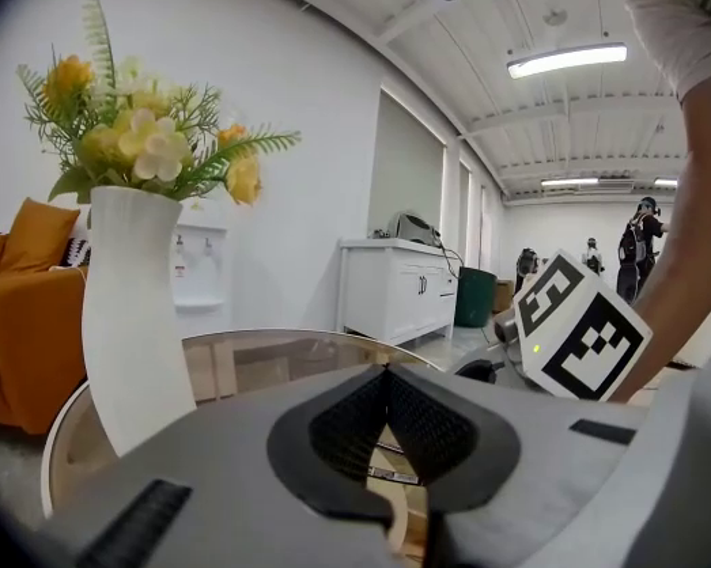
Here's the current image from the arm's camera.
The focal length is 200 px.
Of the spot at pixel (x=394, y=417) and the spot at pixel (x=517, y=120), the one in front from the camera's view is the spot at pixel (x=394, y=417).
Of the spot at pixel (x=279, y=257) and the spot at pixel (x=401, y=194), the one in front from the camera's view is the spot at pixel (x=279, y=257).
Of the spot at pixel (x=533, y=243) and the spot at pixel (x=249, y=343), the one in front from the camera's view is the spot at pixel (x=249, y=343).
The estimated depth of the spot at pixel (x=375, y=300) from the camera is 1.25 metres.
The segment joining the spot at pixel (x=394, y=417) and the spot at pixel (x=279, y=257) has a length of 1.27 metres.
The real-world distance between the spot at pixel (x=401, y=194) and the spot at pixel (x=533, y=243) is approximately 4.29 metres.
